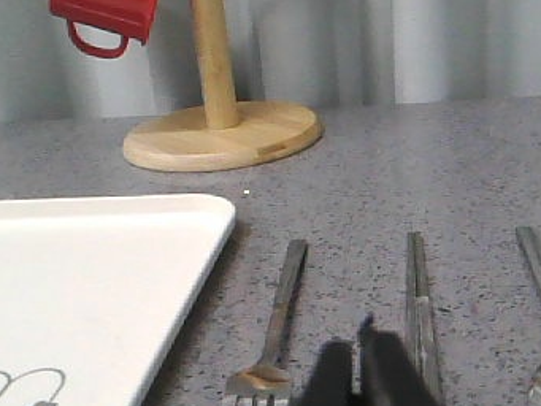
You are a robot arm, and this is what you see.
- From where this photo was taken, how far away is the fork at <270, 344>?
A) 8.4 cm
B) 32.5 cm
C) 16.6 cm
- B)
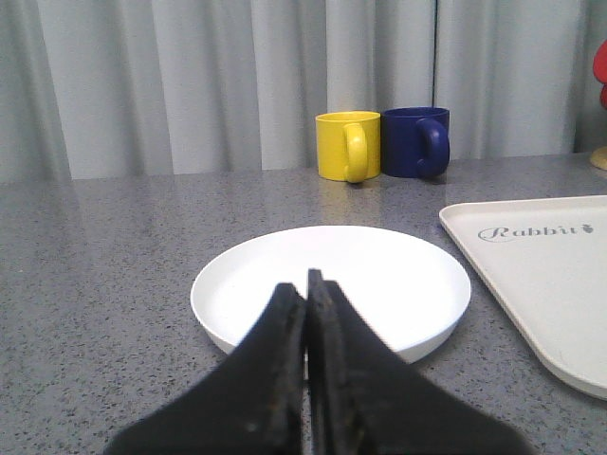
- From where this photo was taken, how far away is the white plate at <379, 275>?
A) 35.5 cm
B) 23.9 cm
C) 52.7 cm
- A)
